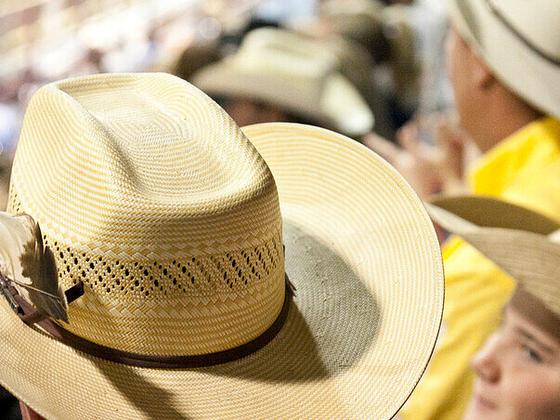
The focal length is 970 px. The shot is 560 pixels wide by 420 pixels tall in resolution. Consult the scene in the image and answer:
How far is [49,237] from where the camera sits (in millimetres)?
952

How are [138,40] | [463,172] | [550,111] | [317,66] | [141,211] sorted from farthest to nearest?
[138,40]
[317,66]
[463,172]
[550,111]
[141,211]

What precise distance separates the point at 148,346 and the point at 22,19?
437cm

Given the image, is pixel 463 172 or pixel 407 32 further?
pixel 407 32

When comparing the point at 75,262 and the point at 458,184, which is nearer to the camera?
the point at 75,262

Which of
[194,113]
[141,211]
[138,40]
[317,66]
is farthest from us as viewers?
[138,40]

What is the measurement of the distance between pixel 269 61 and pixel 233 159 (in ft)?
7.96

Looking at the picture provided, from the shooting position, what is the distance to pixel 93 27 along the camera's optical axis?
15.9ft

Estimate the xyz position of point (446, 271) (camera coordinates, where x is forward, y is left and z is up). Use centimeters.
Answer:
(186, -32, -12)

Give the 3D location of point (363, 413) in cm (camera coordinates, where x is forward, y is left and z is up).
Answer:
(96, -8, -20)

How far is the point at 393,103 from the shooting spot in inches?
190

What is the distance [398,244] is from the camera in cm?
110

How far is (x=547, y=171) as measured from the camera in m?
2.13

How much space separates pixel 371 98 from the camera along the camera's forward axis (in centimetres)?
400

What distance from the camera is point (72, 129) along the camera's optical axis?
977mm

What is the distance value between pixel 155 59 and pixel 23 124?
347 cm

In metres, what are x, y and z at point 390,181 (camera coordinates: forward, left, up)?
(1.12, -0.13, 0.03)

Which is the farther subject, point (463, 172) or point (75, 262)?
point (463, 172)

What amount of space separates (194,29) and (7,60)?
0.88 meters

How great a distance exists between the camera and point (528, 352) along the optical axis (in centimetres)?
148

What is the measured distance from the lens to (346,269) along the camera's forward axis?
1.12 meters

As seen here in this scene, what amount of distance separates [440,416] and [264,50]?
2.06 metres

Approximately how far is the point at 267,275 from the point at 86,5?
180 inches
